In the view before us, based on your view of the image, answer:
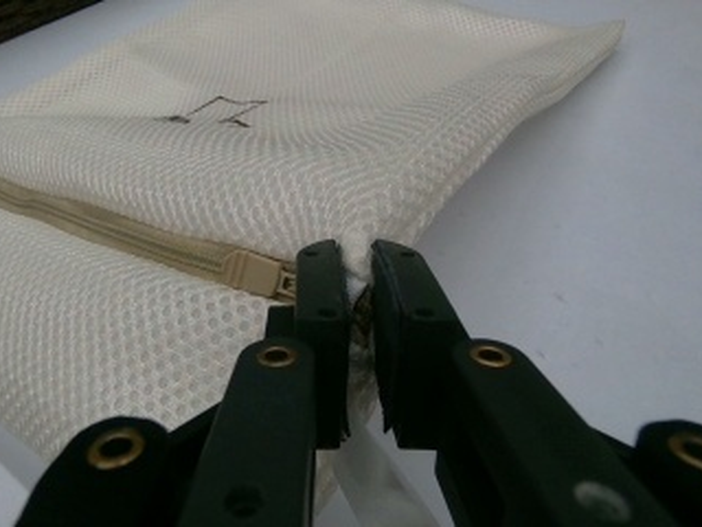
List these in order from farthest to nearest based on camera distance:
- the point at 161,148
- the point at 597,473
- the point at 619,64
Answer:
the point at 619,64 > the point at 161,148 > the point at 597,473

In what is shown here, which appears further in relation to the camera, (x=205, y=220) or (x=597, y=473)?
(x=205, y=220)

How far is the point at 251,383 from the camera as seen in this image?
0.212 ft

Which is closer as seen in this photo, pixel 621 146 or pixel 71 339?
pixel 71 339

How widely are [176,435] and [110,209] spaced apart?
136 mm

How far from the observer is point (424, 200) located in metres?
0.154

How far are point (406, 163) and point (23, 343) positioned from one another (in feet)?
0.431

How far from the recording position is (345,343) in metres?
0.081

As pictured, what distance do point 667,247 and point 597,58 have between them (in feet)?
0.450

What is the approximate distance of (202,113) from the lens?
0.861ft

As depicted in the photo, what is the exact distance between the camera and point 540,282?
0.188 metres

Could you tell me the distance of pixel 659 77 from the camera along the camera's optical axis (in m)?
0.284

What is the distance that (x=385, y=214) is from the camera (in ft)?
0.443

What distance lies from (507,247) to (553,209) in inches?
1.31

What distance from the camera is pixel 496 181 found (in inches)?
8.87

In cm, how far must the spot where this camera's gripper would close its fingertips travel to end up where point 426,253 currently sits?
8.9

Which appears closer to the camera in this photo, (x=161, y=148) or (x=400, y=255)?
(x=400, y=255)

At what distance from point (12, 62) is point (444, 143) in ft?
1.087

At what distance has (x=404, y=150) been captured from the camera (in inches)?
6.54

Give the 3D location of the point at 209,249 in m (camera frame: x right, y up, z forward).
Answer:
(-0.045, 0.005, 0.149)

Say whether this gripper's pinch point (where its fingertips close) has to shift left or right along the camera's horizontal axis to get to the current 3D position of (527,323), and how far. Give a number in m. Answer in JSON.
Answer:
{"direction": "right", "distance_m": 0.064}

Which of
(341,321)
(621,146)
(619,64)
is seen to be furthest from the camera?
(619,64)

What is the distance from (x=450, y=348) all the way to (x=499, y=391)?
0.042ft

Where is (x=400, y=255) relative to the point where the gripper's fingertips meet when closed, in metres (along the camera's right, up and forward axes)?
(0.011, 0.010, -0.011)

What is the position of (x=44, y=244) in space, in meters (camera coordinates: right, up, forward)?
(-0.113, 0.007, 0.166)

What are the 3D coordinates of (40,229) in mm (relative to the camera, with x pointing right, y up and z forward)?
(-120, 13, 174)

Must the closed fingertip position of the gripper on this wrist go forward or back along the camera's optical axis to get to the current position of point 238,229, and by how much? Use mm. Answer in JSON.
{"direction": "forward", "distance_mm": 35}
